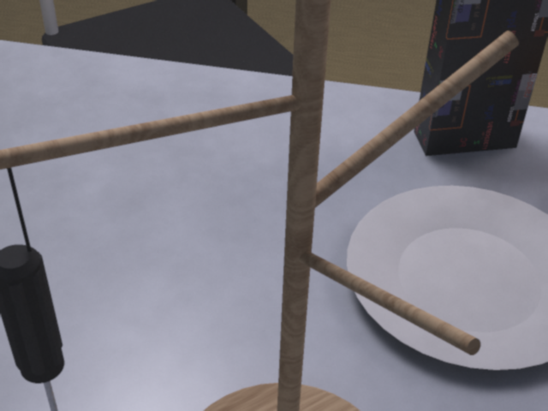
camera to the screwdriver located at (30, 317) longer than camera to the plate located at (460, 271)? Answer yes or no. No
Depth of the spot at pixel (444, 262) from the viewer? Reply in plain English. Its depth is about 70.1 cm.
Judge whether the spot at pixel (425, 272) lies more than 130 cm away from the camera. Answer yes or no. No
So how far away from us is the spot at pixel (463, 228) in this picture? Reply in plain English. Close to 73.3 cm.
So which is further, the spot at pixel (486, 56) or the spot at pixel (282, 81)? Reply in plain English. The spot at pixel (282, 81) is the more distant one.
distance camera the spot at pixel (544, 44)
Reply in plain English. Looks like 74.6 cm.
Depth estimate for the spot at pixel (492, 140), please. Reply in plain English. 81.3 cm.
